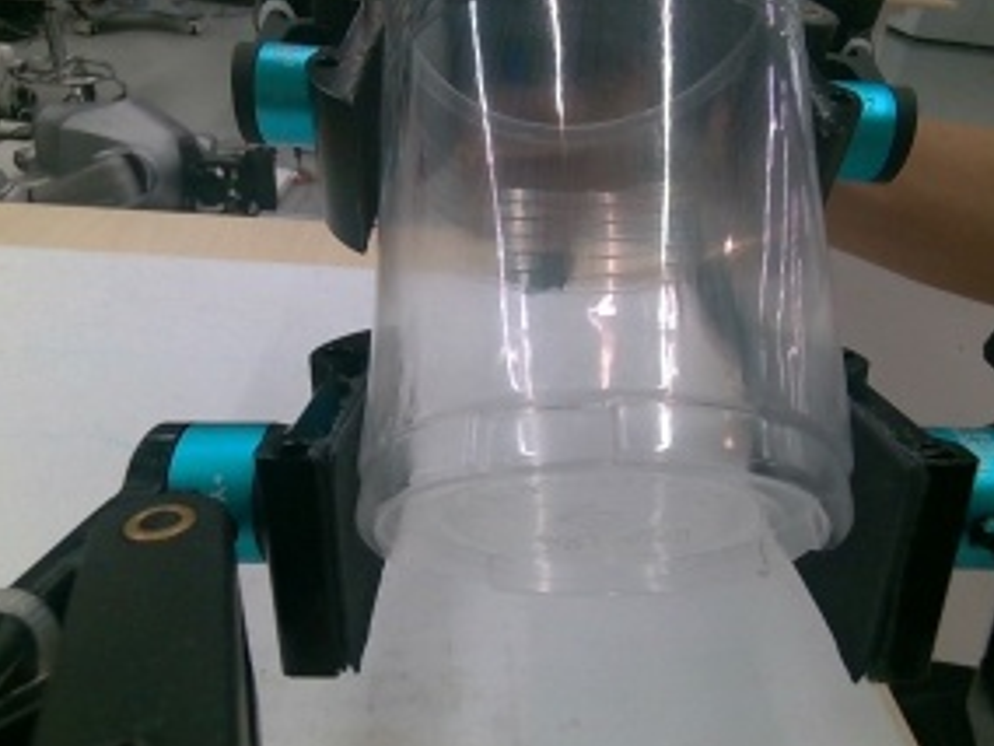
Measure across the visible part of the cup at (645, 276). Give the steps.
True size ~ 5.0 cm
Edges: (383, 276), (824, 276)
Size in pixels = 824 - 383 = 441 px
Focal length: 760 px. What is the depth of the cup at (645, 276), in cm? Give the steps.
Depth = focal length * true size / size in pixels = 760 * 5.0 / 441 = 8.6 cm
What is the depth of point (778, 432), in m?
0.079
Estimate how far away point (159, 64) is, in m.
3.137
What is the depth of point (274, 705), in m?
0.261
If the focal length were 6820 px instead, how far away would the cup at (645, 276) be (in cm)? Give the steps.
Depth = focal length * true size / size in pixels = 6820 * 5.0 / 441 = 77.3 cm
